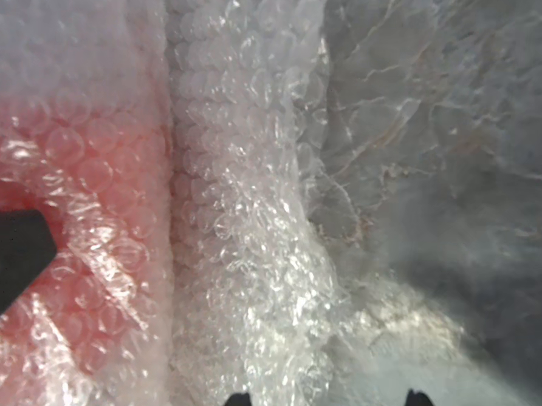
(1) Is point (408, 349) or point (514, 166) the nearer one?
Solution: It looks like point (514, 166) is nearer.
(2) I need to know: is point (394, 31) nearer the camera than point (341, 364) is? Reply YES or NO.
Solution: YES
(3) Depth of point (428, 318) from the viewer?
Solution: Depth: 10.8 cm.
